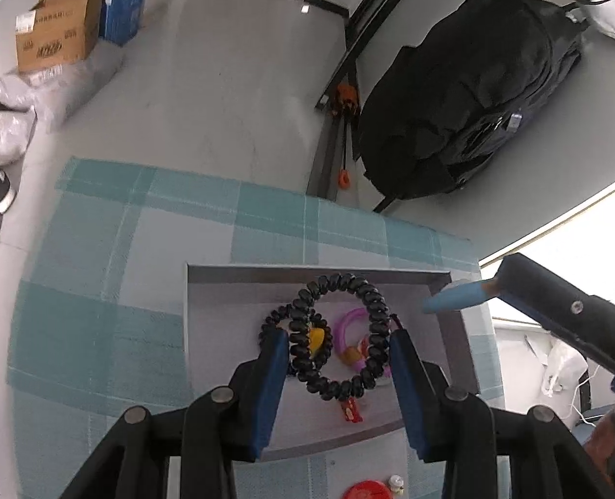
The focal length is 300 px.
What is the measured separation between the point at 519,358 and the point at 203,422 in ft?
4.18

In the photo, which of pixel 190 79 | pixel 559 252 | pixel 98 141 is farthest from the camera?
pixel 190 79

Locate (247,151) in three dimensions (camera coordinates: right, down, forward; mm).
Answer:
(-174, -279, 814)

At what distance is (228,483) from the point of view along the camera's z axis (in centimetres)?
5.0

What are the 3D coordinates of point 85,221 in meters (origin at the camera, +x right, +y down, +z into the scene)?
(-0.162, -0.023, 0.174)

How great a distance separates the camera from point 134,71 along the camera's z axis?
30.73 inches

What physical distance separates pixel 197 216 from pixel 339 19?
225.9 cm

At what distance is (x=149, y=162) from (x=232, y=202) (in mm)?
596

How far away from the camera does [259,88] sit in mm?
968

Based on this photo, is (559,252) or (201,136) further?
(201,136)

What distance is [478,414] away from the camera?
0.199ft

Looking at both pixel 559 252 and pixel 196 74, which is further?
pixel 196 74

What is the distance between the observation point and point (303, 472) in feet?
0.52

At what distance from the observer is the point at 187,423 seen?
2.58 inches

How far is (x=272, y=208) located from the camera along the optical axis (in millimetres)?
245

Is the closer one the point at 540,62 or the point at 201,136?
the point at 540,62

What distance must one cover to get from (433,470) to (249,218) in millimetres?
260

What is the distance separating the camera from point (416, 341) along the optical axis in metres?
0.22

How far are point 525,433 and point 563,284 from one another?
0.07 metres

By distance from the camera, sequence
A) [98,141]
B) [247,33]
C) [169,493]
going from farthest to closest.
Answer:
[247,33]
[98,141]
[169,493]

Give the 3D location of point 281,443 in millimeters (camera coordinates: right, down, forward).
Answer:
(-19, 123, 162)

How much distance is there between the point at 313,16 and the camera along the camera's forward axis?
1547mm
